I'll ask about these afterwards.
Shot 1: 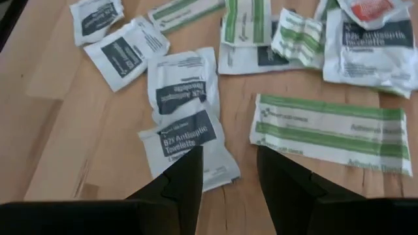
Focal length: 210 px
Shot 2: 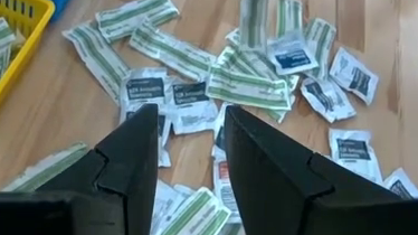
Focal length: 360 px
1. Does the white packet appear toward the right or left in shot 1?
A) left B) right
A
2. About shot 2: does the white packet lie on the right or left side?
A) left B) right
B
